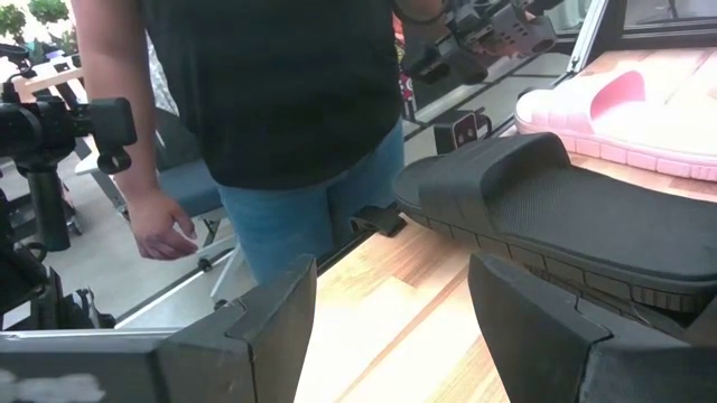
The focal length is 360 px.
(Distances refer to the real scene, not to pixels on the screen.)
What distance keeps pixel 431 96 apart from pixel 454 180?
2.96 meters

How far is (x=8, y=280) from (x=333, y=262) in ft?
1.09

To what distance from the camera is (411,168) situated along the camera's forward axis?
1.136 ft

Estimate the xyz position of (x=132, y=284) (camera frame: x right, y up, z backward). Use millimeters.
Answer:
(-1212, -435, -1930)

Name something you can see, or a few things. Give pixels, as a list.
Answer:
- person (280, 112)

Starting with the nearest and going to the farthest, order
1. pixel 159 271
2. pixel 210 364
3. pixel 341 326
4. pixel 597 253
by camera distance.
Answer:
pixel 210 364 < pixel 597 253 < pixel 341 326 < pixel 159 271

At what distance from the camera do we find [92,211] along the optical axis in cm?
291.5

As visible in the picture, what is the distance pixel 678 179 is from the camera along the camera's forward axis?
1.043 ft

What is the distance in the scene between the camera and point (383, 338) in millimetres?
256

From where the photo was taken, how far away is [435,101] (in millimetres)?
3080

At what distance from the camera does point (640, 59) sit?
1.885ft

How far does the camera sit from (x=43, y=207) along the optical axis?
1.470 feet

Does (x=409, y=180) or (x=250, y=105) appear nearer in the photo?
(x=409, y=180)

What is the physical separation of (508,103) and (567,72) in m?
2.43

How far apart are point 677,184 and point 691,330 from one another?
0.659ft

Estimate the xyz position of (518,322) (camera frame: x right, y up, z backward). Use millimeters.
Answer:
(35, -26, -79)

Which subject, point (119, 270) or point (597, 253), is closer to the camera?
point (597, 253)

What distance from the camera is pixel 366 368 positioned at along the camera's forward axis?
0.24 m
